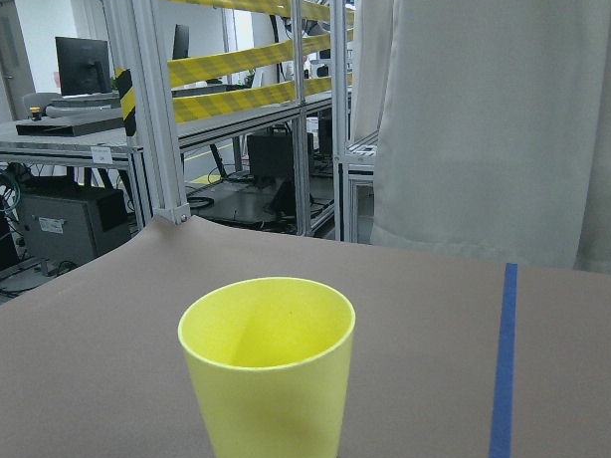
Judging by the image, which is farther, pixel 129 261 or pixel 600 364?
pixel 129 261

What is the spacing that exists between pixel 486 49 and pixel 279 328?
85.4 centimetres

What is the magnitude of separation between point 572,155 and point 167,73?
28.49 inches

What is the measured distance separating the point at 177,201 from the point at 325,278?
25.8 cm

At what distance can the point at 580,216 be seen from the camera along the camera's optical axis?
34.35 inches

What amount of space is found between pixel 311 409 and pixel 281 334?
5.8 cm

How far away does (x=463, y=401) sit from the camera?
27.5cm

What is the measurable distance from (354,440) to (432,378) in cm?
7.4

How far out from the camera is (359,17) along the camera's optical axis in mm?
1200

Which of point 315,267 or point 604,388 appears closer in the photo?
point 604,388

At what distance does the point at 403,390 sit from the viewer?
0.29 metres

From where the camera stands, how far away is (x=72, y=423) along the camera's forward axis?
0.911 ft

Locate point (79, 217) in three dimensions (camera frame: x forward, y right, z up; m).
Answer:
(1.995, -0.981, 0.049)

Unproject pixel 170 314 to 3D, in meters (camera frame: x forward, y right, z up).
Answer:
(0.398, -0.116, -0.074)

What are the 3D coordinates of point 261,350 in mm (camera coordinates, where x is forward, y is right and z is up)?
(243, -23, -64)

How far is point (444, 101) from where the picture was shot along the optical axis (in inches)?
37.80

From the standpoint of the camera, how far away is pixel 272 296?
239 mm

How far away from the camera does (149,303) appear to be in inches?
16.47

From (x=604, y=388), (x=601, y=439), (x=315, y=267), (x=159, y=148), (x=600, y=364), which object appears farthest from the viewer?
(x=159, y=148)

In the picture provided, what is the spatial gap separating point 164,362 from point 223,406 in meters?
0.17

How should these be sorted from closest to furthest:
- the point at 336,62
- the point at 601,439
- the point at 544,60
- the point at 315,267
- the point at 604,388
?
the point at 601,439
the point at 604,388
the point at 315,267
the point at 544,60
the point at 336,62

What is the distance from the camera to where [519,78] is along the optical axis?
0.88 metres

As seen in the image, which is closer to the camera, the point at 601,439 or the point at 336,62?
the point at 601,439
